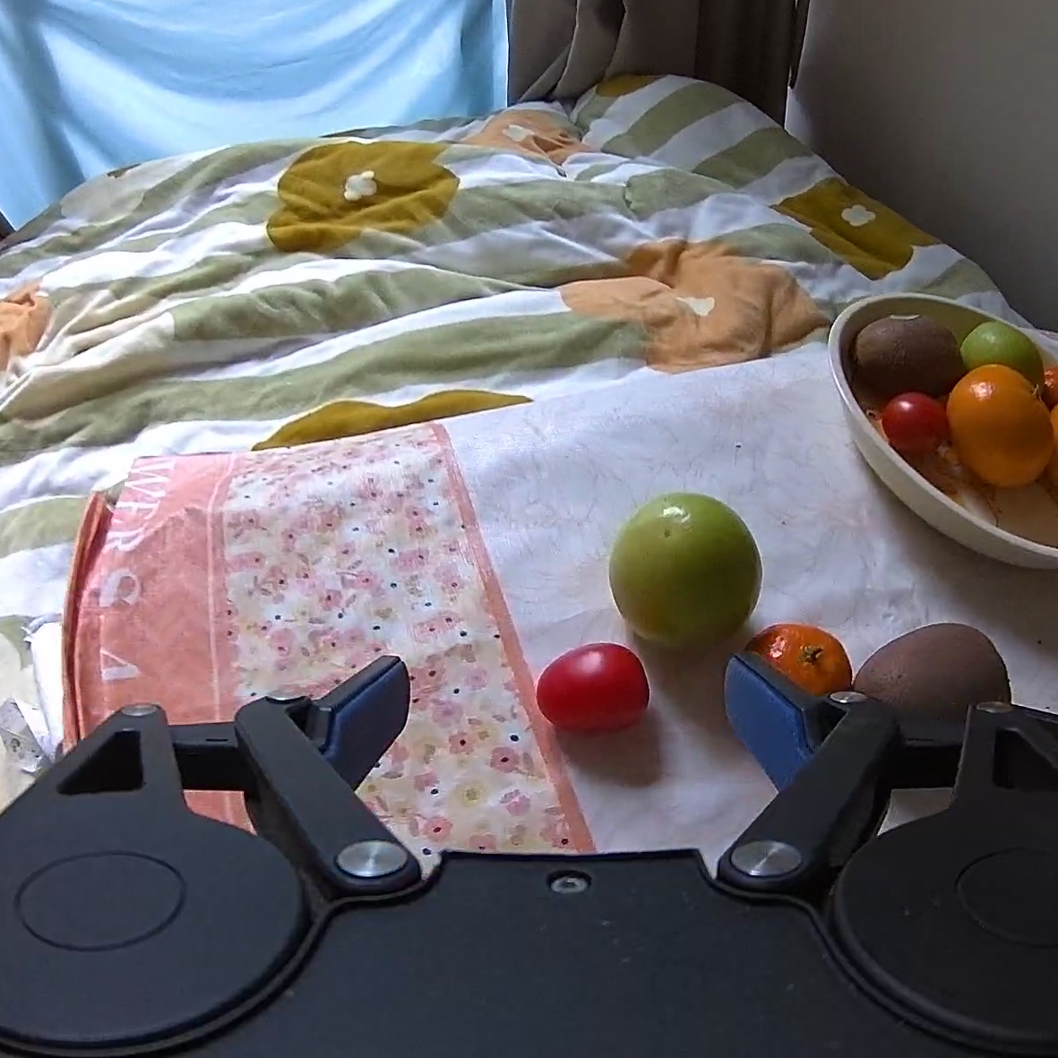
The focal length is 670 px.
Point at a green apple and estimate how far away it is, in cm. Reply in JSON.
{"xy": [686, 571], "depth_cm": 21.0}
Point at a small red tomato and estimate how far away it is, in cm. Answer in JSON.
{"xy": [591, 687], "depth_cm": 20.6}
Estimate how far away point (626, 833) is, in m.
0.195
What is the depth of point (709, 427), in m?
0.314
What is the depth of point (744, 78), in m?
1.189
